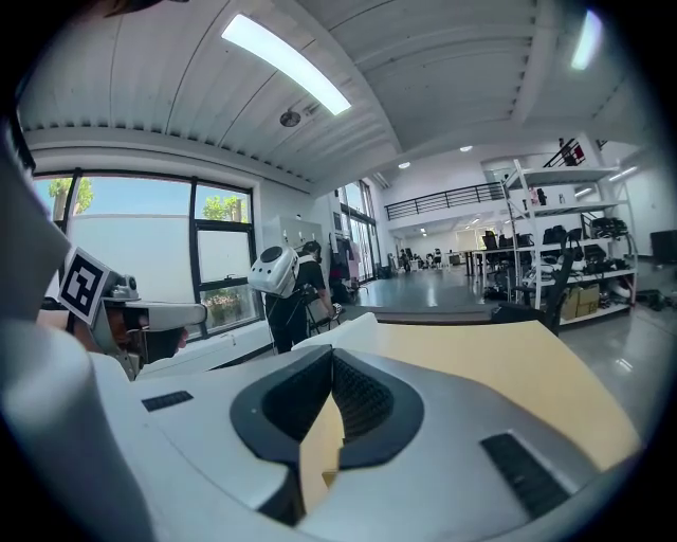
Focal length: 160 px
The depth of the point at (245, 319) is 221 cm.
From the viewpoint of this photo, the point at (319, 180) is 283 cm away.
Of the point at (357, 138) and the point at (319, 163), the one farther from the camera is the point at (319, 163).
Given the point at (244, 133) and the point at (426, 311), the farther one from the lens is the point at (426, 311).
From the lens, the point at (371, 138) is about 184 cm away.
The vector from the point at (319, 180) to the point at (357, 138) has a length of 116 cm.
